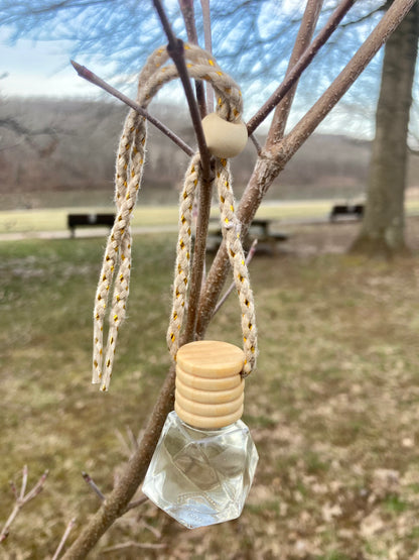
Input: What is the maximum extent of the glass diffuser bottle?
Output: around 0.078 metres
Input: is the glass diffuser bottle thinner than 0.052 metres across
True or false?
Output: true
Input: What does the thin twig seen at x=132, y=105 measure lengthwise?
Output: around 0.051 metres
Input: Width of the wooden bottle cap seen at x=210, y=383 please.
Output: around 0.025 metres
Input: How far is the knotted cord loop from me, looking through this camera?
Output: around 0.220 metres
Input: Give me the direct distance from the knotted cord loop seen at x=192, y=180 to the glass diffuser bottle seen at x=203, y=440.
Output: around 0.106 metres
